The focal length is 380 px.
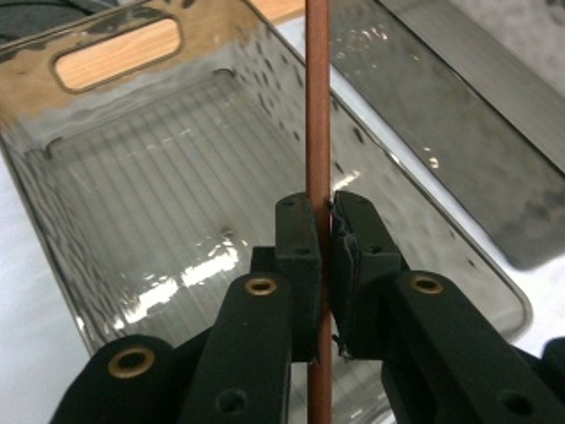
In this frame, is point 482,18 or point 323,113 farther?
point 482,18

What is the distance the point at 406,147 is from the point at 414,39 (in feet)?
0.259

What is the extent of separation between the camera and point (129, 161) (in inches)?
10.44

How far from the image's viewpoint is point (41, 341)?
0.214 m

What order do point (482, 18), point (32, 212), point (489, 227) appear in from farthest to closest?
point (482, 18), point (489, 227), point (32, 212)

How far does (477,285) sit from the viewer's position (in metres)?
0.176

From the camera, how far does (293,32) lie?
0.332 m

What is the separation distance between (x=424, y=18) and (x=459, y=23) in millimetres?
32

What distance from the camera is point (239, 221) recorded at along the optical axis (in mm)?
248

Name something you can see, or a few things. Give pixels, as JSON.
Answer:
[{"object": "brown chopstick", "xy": [316, 98]}]

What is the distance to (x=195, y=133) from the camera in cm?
27.8

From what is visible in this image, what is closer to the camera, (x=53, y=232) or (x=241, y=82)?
(x=53, y=232)

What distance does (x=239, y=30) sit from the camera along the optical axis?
0.851 feet

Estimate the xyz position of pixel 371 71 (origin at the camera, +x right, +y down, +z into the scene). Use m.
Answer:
(0.064, -0.101, 0.275)

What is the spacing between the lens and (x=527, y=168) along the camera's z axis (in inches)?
7.85

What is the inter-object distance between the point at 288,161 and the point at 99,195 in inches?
5.06

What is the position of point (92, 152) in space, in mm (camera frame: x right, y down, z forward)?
(-132, -41, 267)

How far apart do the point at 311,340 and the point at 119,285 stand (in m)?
0.183
